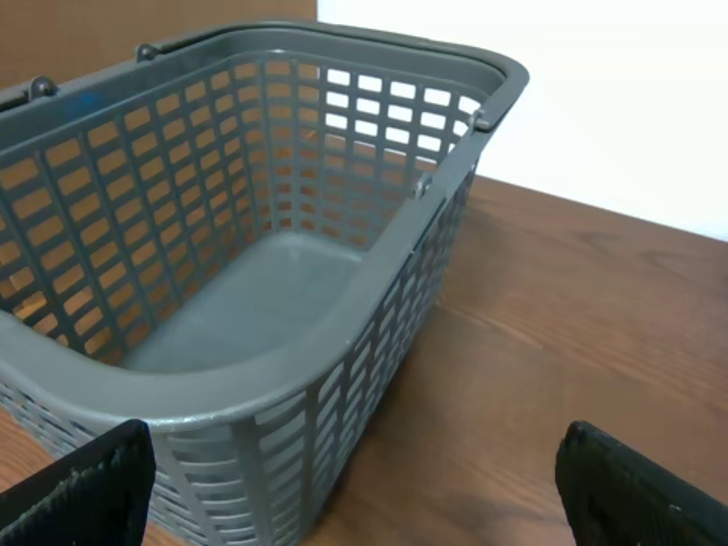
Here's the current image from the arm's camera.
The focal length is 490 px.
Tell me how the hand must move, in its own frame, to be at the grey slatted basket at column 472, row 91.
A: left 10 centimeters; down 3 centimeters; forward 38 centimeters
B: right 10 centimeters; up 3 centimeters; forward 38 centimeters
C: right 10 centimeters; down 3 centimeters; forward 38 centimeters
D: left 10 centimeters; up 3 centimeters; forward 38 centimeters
B
